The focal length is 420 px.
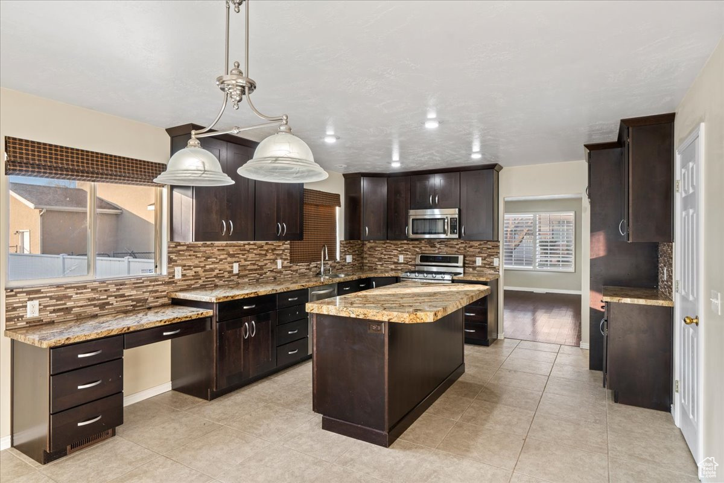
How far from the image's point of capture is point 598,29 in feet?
6.48

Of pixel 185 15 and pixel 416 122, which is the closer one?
pixel 185 15

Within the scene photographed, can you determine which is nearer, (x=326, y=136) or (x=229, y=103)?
(x=229, y=103)

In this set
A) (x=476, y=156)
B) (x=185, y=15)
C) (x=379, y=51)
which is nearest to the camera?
(x=185, y=15)

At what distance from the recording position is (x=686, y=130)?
2865 millimetres

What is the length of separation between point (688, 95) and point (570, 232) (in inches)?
306

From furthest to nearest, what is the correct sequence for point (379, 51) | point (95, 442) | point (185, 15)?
point (95, 442) > point (379, 51) > point (185, 15)

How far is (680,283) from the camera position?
303 centimetres

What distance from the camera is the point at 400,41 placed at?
6.91ft

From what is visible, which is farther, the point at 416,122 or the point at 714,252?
the point at 416,122

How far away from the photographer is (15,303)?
9.37ft

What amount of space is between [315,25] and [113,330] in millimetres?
2359

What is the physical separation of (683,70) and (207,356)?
3.96 metres

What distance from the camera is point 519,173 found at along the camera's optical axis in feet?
18.7

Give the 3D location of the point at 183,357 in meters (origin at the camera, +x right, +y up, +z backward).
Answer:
(-1.63, -1.06, -3.81)

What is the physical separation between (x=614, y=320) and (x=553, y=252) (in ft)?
23.9

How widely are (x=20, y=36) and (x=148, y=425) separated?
263 centimetres

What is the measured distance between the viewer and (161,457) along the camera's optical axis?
2672 millimetres

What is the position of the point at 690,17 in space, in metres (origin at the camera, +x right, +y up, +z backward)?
(1.47, 1.00, -1.86)

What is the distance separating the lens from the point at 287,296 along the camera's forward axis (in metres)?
4.36

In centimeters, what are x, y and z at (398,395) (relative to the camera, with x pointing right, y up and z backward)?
(26, -108, -292)

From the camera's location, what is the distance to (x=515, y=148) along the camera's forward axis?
4.54m

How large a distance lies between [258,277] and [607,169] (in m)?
3.93
